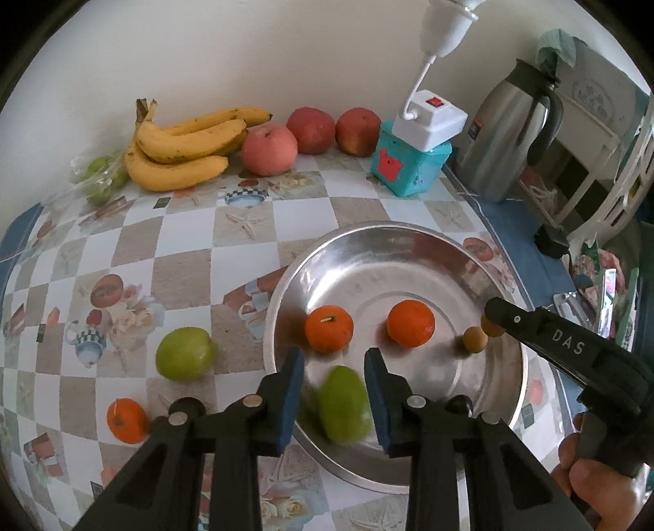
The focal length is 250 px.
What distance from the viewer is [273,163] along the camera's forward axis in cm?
26.6

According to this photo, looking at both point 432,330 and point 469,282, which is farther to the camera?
point 469,282

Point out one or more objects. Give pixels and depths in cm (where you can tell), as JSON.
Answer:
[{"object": "orange", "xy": [126, 420]}, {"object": "small brown fruit", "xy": [475, 339], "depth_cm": 19.3}, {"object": "white socket adapter", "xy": [433, 123], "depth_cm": 19.6}, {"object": "teal box", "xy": [409, 170], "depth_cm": 26.6}, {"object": "steel plate", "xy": [409, 253], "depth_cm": 24.1}, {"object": "steel kettle", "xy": [511, 131], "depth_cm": 25.6}]

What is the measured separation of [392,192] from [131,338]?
1.120ft

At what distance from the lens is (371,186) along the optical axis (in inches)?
12.09

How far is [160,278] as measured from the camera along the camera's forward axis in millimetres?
201

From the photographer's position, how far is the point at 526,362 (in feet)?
0.564

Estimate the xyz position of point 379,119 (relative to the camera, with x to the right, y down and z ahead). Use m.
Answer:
(0.071, -0.250, 0.308)

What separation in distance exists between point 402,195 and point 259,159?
183mm

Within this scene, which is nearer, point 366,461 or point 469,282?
point 366,461

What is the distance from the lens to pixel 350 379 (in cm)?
15.8

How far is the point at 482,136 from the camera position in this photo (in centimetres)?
29.3

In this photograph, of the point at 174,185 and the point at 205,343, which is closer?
the point at 205,343

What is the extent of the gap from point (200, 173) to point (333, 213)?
0.564ft

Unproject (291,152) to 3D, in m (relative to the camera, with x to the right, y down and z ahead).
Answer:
(-0.048, -0.163, 0.269)

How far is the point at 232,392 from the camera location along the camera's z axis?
167mm

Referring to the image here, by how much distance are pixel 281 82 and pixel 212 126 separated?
134 mm

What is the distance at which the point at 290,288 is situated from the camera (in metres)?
0.185
